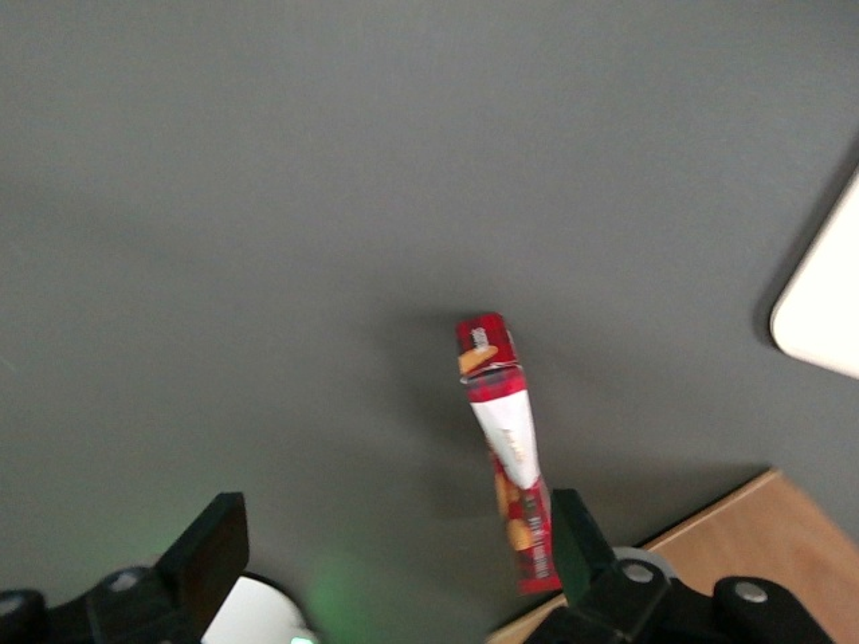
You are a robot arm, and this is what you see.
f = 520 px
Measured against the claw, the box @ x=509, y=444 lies right.
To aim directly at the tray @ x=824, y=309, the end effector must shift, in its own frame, up.
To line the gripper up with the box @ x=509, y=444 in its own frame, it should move 6.6 centimeters right and 6.1 centimeters down.
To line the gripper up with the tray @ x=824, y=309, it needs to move 33.5 centimeters right.
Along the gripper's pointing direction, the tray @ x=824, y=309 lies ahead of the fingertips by 26.7 centimeters.
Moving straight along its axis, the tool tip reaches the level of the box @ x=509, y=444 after 19.2 centimeters.
